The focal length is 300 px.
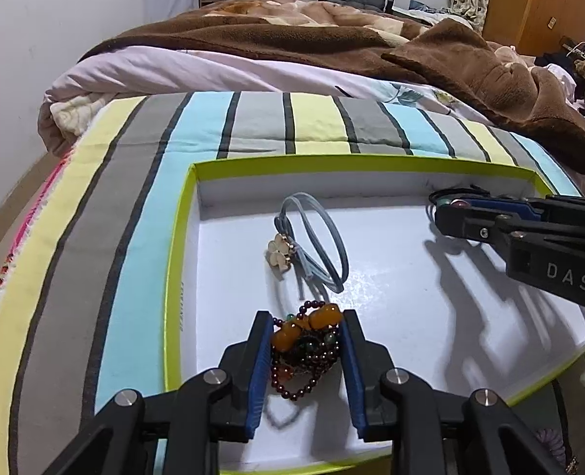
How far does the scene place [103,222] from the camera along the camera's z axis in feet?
0.546

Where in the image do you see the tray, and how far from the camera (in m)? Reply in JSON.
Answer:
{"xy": [192, 180], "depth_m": 0.155}

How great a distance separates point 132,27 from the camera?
3.766 feet

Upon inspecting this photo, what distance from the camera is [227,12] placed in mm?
665

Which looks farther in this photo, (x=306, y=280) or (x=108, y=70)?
(x=108, y=70)

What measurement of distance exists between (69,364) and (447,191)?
0.847 feet

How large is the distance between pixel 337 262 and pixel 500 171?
0.161m

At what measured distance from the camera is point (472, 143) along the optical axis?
0.266 metres

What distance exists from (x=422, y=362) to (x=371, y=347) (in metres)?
0.057

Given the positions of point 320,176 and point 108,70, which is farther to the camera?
point 108,70

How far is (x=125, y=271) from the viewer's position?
5.76 inches

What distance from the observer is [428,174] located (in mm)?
188

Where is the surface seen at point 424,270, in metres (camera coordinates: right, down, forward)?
(0.075, 0.019, 0.159)

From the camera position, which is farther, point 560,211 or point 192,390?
point 560,211

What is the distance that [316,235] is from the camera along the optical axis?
0.156 meters

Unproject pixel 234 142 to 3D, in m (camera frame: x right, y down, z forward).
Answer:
(-0.045, -0.075, 0.223)

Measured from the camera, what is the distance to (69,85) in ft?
1.246

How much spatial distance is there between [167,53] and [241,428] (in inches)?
21.12
